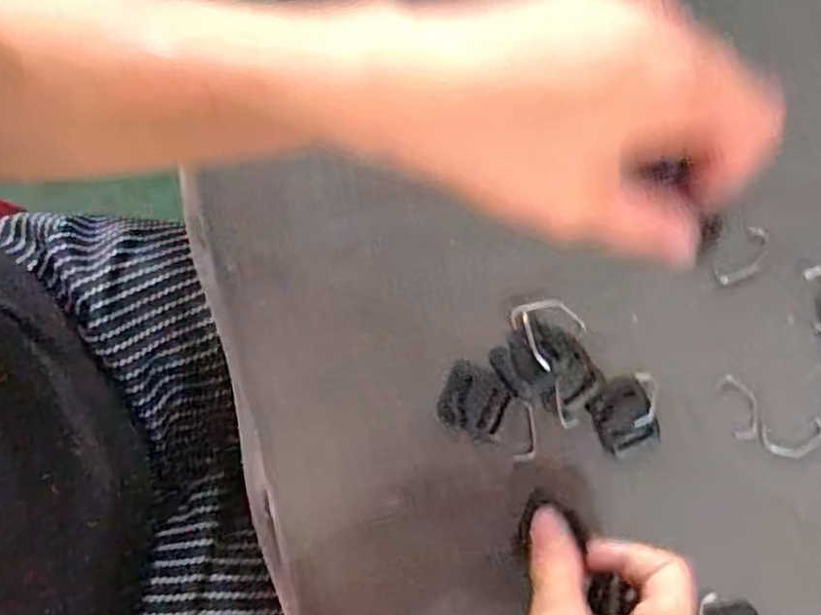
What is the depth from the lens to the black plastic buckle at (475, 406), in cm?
36.0
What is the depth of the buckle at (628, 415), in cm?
35.9
